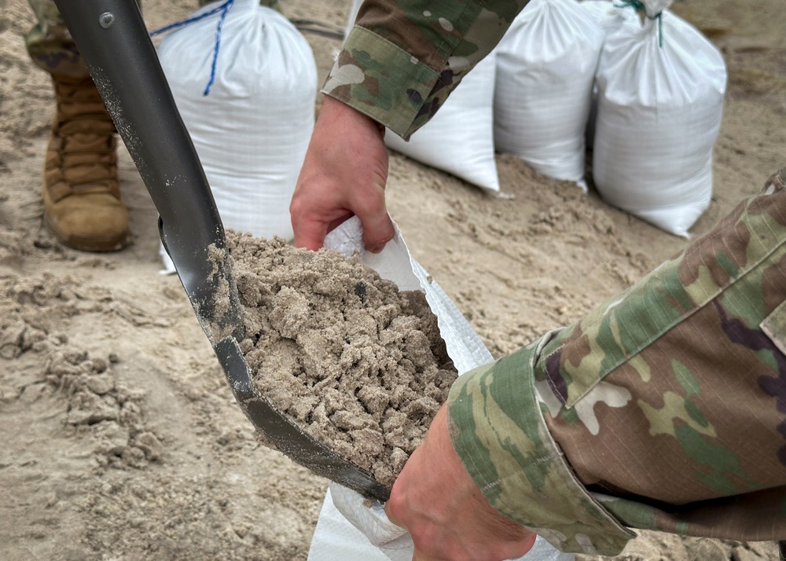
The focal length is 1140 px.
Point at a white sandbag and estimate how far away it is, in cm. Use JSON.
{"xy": [659, 120], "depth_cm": 186.6}
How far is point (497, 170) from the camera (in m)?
1.995
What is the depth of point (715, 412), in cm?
73.7
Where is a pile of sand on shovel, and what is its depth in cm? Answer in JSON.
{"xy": [339, 350], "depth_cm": 100.3}
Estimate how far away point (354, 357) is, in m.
0.987
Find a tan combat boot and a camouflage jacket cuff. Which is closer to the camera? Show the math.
Tan combat boot: pixel (82, 171), depth ≈ 163.2 cm
Camouflage jacket cuff: pixel (525, 458), depth ≈ 78.0 cm
Compare the depths: 78.0 < 163.2
Closer: camouflage jacket cuff
